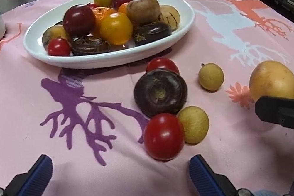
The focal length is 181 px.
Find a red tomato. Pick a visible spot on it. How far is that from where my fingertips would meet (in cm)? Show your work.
Where the fingertips would meet: at (119, 152), depth ≈ 13.1 cm
Red tomato: at (163, 136), depth ≈ 11.3 cm
Ahead = object depth − fingertip depth = 11.3 − 13.1 = -1.8 cm
Right of the fingertips ≈ 2.8 cm
Down from the fingertips ≈ -1.5 cm
Distance = √(ahead² + right² + down²) = √((-1.8)² + 2.8² + (-1.5)²) = 3.7 cm
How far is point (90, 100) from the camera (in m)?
0.17
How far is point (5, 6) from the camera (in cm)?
75.9
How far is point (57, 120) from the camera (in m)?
0.16
